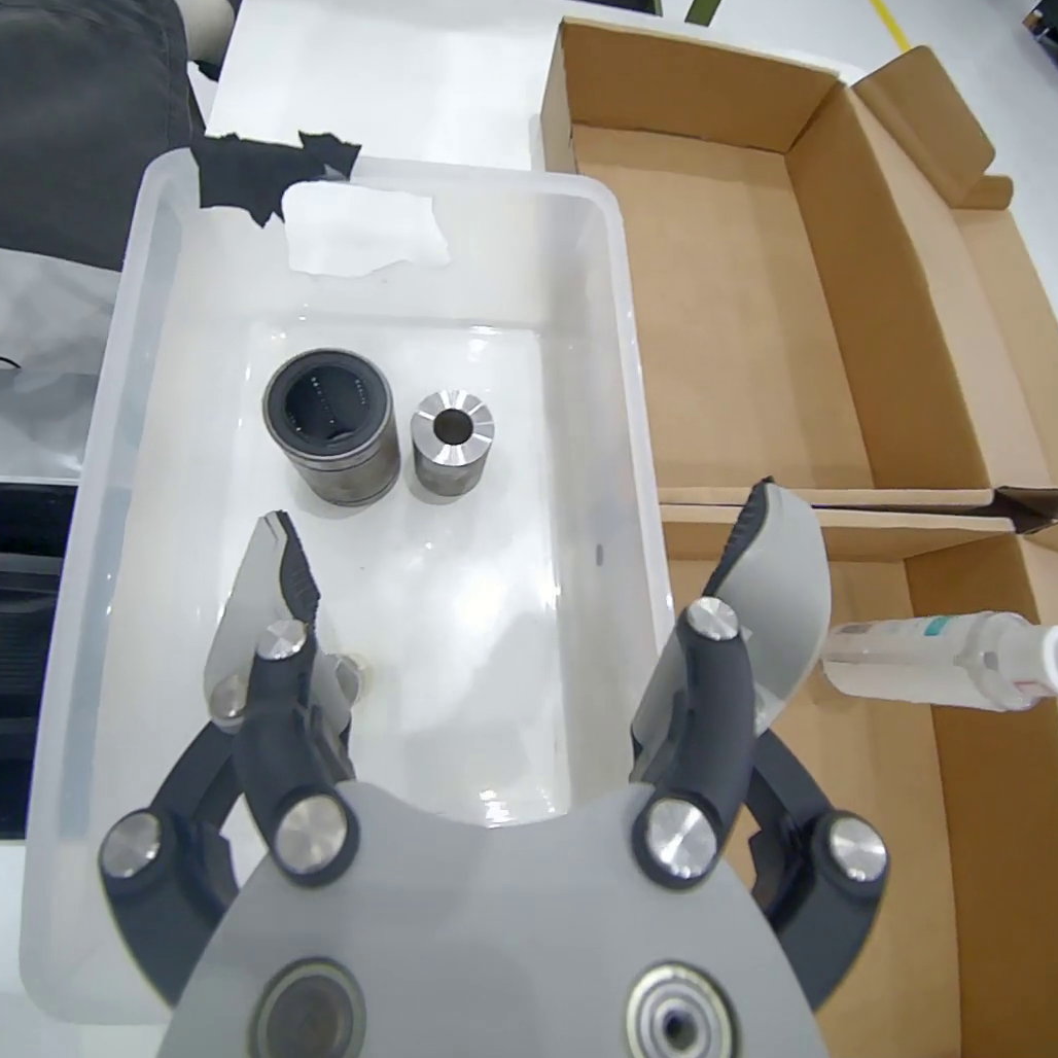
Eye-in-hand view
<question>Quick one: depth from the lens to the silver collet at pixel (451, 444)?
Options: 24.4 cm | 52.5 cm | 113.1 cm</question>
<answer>24.4 cm</answer>
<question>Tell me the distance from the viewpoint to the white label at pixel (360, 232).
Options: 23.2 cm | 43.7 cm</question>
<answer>23.2 cm</answer>
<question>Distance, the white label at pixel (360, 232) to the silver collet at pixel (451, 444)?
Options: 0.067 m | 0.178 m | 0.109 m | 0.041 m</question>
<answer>0.109 m</answer>
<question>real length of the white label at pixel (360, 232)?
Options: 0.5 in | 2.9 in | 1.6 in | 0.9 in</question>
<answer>2.9 in</answer>
